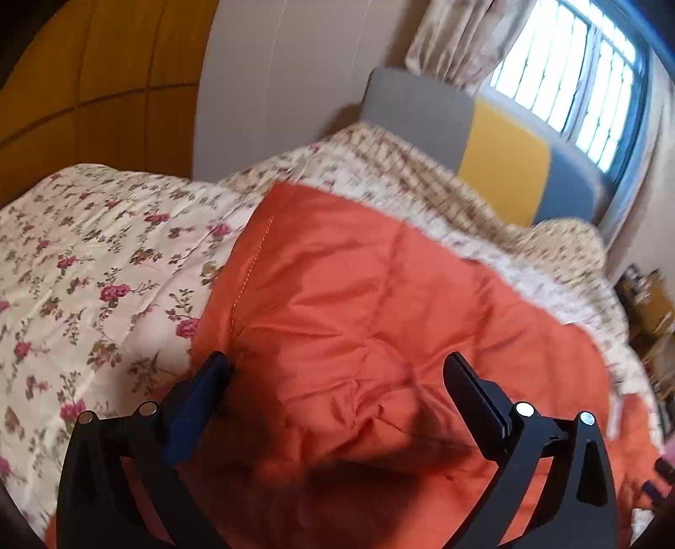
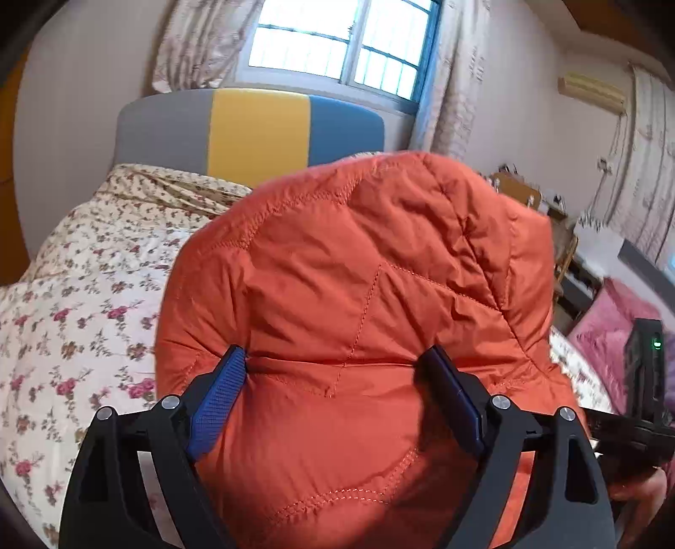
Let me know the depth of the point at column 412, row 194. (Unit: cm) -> 10.4 centimeters
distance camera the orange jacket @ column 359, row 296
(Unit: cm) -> 10.1 centimeters
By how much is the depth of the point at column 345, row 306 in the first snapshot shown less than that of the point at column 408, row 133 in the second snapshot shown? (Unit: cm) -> 118.0 centimeters
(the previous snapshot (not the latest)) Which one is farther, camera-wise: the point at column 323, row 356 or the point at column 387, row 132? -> The point at column 387, row 132
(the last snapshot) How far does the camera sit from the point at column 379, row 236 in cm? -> 10.4 centimeters
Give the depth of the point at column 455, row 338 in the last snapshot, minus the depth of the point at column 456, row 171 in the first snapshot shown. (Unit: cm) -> -65.6 centimeters
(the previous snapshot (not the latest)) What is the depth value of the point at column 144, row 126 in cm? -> 76.5 centimeters
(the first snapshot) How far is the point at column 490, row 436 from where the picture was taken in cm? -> 6.4 centimeters
